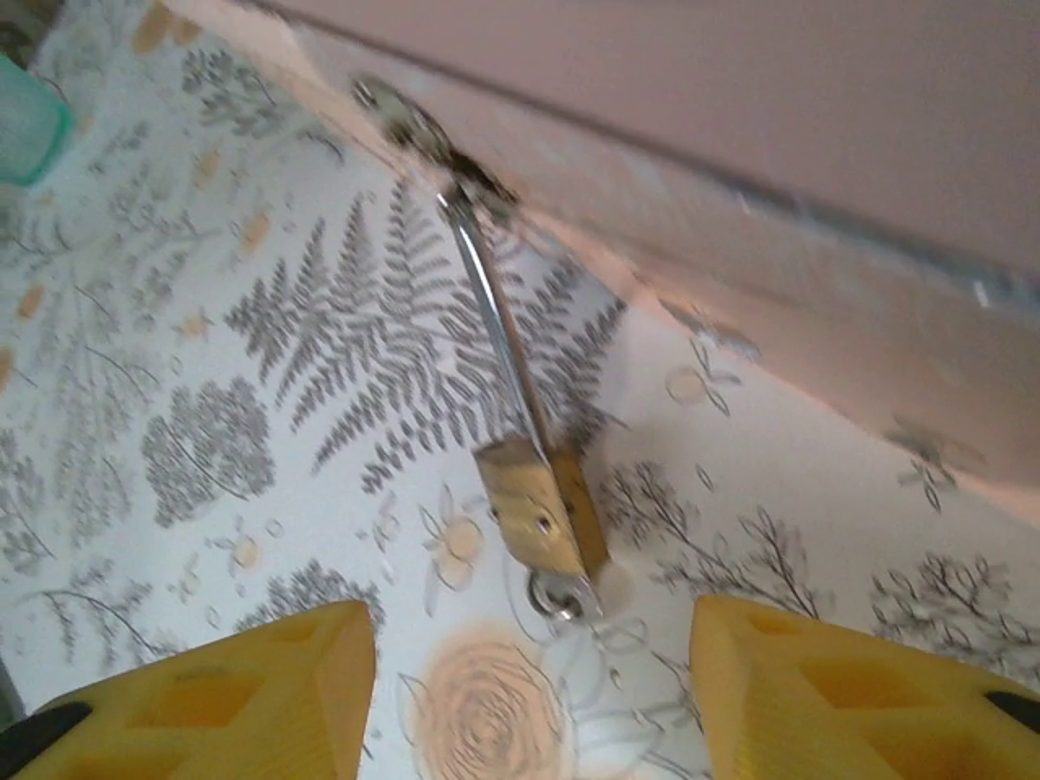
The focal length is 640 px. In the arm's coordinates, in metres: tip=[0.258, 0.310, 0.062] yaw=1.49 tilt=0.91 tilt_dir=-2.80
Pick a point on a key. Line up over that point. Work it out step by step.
Key: at (561, 597)
Going straight down, the gripper lands at: (641, 629)
Gap right in the image ≈ -0.018 m
Gap up in the image ≈ 0.007 m
Image right, in the arm's axes = (cos(yaw), sin(yaw)) = (cos(1.49), sin(1.49)) = (0.081, 0.997)
Image up, in the arm's axes = (-sin(yaw), cos(yaw)) = (-0.997, 0.081)
Move = gap right × image right + gap up × image up = -0.018 × (0.081, 0.997) + 0.007 × (-0.997, 0.081) = (-0.008, -0.017) m
Goal = tip + move = (0.258, 0.310) + (-0.008, -0.017) = (0.250, 0.293) m
Distance to move = √((-0.008)² + (-0.017)²) = 0.019 m
Lined up before the move (within 0.02 m)? 0.019 < 0.02, so yes
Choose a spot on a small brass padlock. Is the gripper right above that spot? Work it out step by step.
Small brass padlock: at (540, 506)
Going straight down, the gripper lands at: (641, 629)
Gap right in the image ≈ -0.010 m
Gap up in the image ≈ 0.023 m
Image right, in the arm's axes = (cos(yaw), sin(yaw)) = (cos(1.49), sin(1.49)) = (0.081, 0.997)
Image up, in the arm's axes = (-sin(yaw), cos(yaw)) = (-0.997, 0.081)
Move = gap right × image right + gap up × image up = -0.010 × (0.081, 0.997) + 0.023 × (-0.997, 0.081) = (-0.024, -0.008) m
Goal = tip + move = (0.258, 0.310) + (-0.024, -0.008) = (0.234, 0.302) m
Distance to move = √((-0.024)² + (-0.008)²) = 0.025 m
Lined up (within 0.02 m)? 0.025 ≥ 0.02, so no
